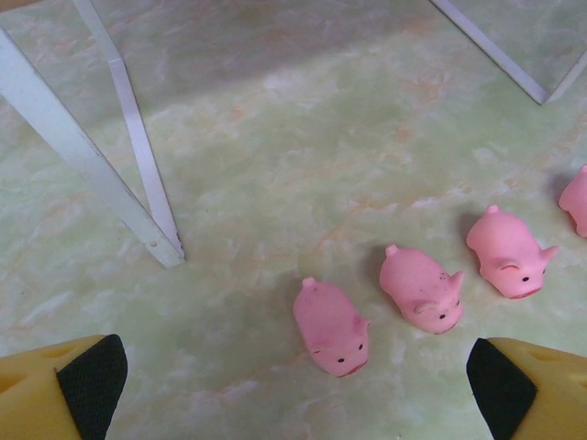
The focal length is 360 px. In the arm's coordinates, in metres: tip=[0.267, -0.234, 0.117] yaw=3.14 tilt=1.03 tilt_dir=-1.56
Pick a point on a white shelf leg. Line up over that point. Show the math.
White shelf leg: at (23, 87)
Where the gripper would land: (303, 377)
Error right in the picture ≈ -0.076 m
Error up in the picture ≈ 0.059 m
Picture right, in the arm's axes = (cos(yaw), sin(yaw)) = (cos(3.14), sin(3.14)) = (-1.000, 0.002)
Picture up, in the arm's axes = (-sin(yaw), cos(yaw)) = (-0.002, -1.000)
Move = error right × picture right + error up × picture up = -0.076 × (-1.000, 0.002) + 0.059 × (-0.002, -1.000) = (0.076, -0.059) m
Target = tip + move = (0.267, -0.234) + (0.076, -0.059) = (0.343, -0.293) m
Length of the move = √(0.076² + (-0.059)²) = 0.096 m
Lined up before moving (within 0.02 m)? 0.096 ≥ 0.02, so no
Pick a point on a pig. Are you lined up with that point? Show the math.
Pig: at (333, 329)
Where the gripper would land: (303, 377)
Error right in the picture ≈ 0.015 m
Error up in the picture ≈ 0.018 m
Picture right, in the arm's axes = (cos(yaw), sin(yaw)) = (cos(3.14), sin(3.14)) = (-1.000, 0.002)
Picture up, in the arm's axes = (-sin(yaw), cos(yaw)) = (-0.002, -1.000)
Move = error right × picture right + error up × picture up = 0.015 × (-1.000, 0.002) + 0.018 × (-0.002, -1.000) = (-0.015, -0.018) m
Target = tip + move = (0.267, -0.234) + (-0.015, -0.018) = (0.252, -0.252) m
Length of the move = √((-0.015)² + (-0.018)²) = 0.023 m
Lined up (within 0.02 m)? 0.023 ≥ 0.02, so no
